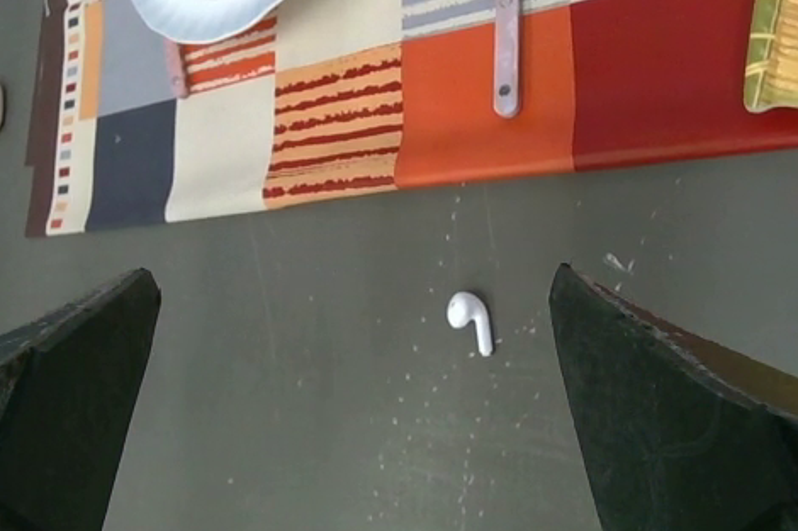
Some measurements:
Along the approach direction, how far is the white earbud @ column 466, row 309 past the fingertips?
About 8.0 cm along the axis.

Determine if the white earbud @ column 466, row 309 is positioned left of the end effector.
No.

